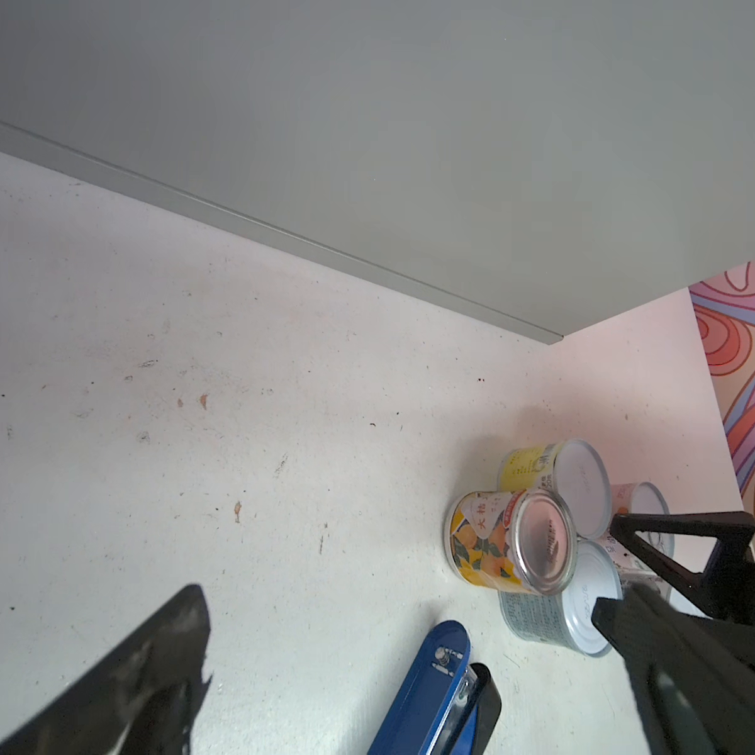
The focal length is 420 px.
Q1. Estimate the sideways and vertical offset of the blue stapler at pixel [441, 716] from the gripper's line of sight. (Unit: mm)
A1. right: 18 / down: 195

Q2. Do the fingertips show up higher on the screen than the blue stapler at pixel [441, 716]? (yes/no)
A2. Yes

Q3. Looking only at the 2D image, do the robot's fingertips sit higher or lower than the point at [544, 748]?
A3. Higher

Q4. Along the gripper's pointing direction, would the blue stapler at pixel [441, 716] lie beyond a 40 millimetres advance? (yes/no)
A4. Yes

